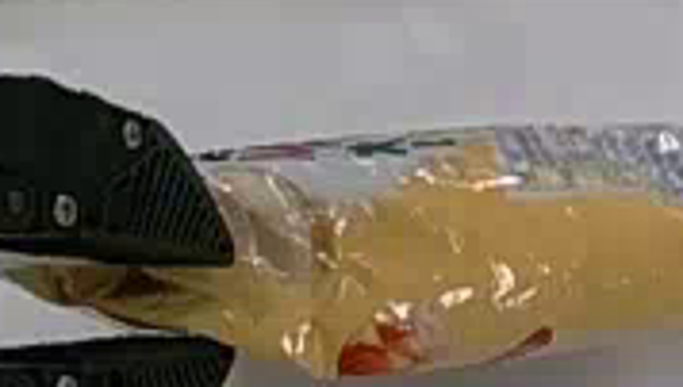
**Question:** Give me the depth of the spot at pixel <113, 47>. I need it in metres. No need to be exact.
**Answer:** about 0.54 metres

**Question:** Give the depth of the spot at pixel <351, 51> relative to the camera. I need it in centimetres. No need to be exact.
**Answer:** about 54 centimetres

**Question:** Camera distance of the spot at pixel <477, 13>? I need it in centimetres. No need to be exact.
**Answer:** about 59 centimetres

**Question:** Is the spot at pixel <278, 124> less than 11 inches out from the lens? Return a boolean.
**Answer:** false

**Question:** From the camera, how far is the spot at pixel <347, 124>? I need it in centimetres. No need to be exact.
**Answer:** about 47 centimetres

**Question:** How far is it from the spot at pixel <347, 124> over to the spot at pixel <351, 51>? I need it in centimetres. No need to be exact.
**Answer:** about 9 centimetres

